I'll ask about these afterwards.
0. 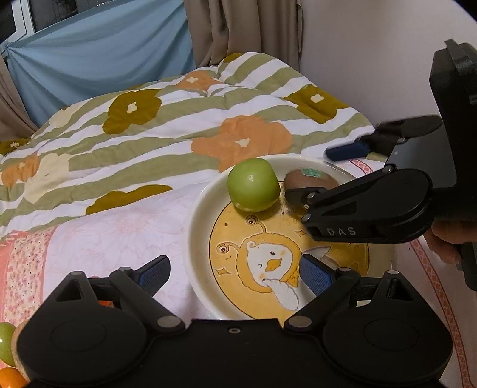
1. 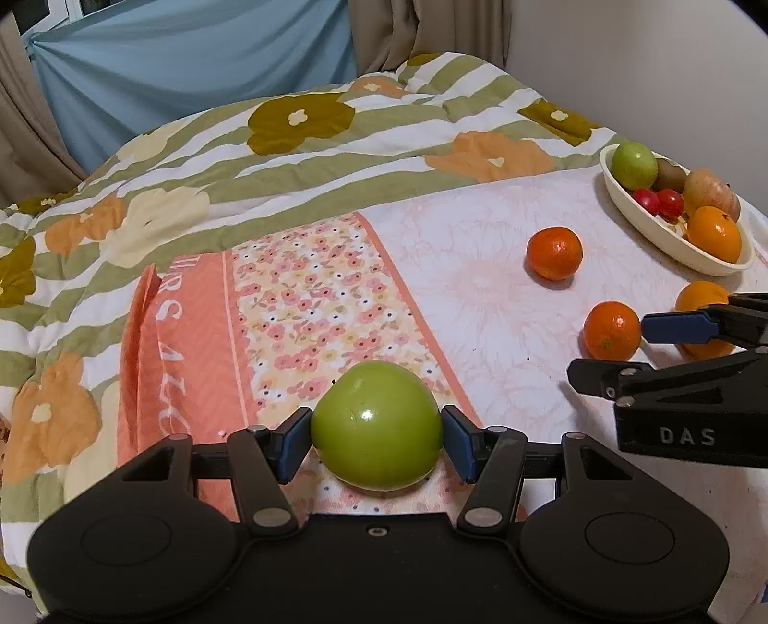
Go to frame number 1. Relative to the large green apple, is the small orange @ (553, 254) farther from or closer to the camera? farther
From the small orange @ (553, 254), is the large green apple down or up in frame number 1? down
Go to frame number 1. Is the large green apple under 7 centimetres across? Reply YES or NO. YES
